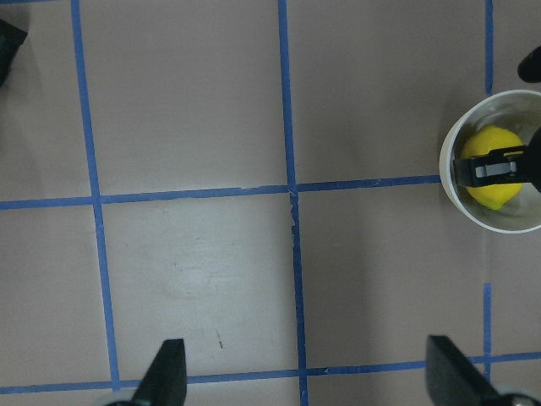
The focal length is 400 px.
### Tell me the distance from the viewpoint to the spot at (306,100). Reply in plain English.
Approximately 47 centimetres.

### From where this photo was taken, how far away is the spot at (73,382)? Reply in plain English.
About 53 centimetres.

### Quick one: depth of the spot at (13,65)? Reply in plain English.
The camera is 46 centimetres from the spot at (13,65).

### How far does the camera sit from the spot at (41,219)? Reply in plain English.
I'd say 49 centimetres.

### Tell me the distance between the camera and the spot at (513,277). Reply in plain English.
Roughly 51 centimetres from the viewpoint.

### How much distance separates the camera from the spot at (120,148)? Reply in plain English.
It's 47 centimetres away.

